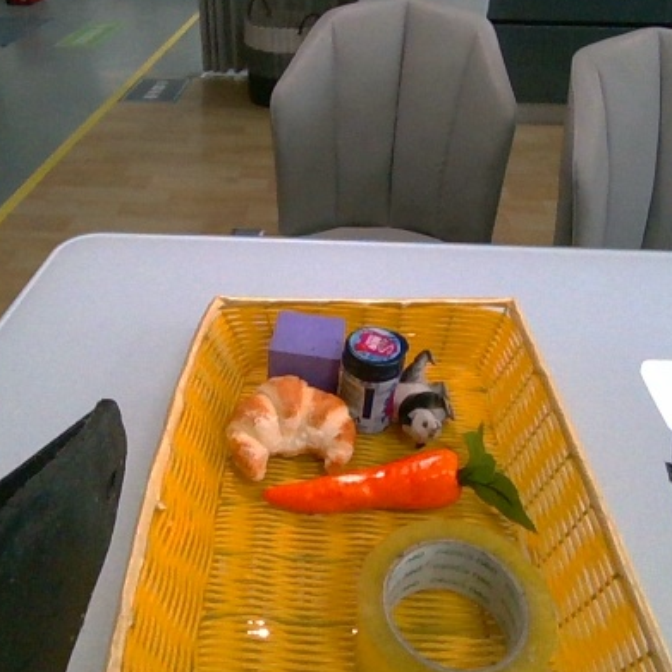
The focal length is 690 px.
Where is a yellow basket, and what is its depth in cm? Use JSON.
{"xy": [238, 598], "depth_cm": 42.2}
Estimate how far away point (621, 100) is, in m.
1.048
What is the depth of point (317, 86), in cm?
115.6
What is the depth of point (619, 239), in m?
1.100
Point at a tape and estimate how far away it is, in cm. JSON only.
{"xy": [471, 561], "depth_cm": 41.2}
